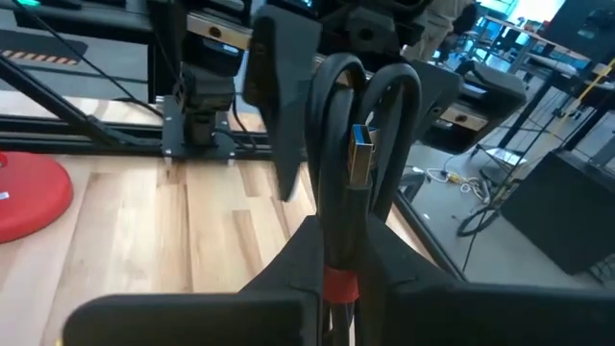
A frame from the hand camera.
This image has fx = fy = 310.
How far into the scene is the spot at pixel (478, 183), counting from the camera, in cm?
267.8 centimeters
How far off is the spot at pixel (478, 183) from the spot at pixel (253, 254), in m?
2.734 meters
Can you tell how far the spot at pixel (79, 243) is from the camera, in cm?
37.7 centimeters
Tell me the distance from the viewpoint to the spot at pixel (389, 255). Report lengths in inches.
2.9 inches
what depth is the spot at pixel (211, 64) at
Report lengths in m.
0.189 meters
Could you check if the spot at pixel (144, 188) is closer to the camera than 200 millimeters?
no
